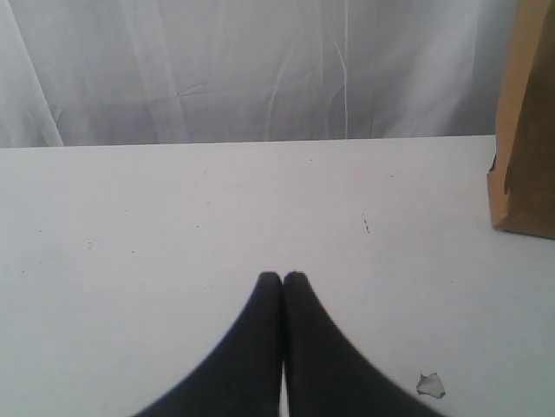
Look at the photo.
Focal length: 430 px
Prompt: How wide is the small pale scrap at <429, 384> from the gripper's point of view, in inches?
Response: 0.8 in

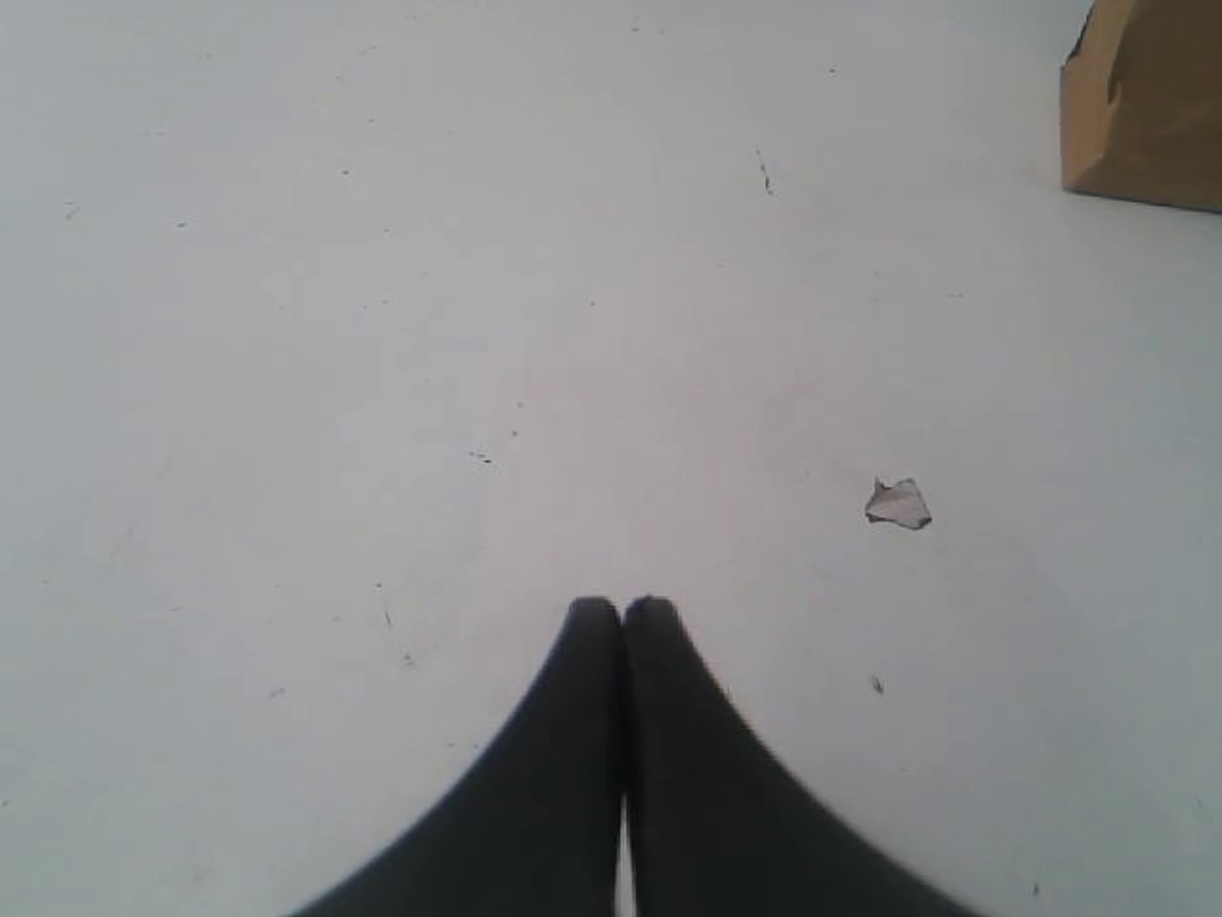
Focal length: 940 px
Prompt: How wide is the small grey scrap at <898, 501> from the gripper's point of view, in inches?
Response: 0.7 in

